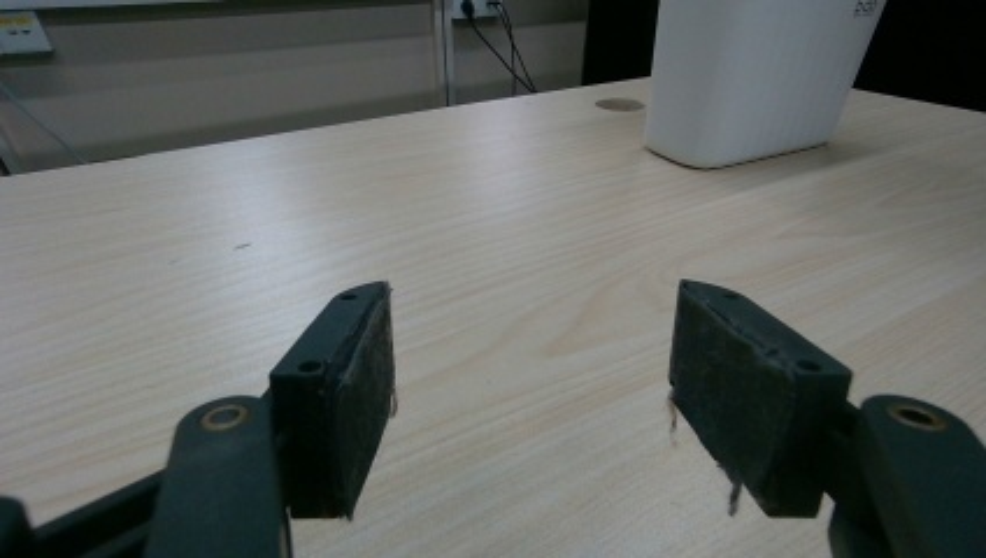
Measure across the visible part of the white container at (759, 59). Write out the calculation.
Real span ≈ 13.8 cm
Edge pixels: (652, 83), (849, 83)
Apparent span = 849 - 652 = 197 px
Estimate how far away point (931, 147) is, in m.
0.377
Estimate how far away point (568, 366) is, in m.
0.186
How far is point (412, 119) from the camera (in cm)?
46.5
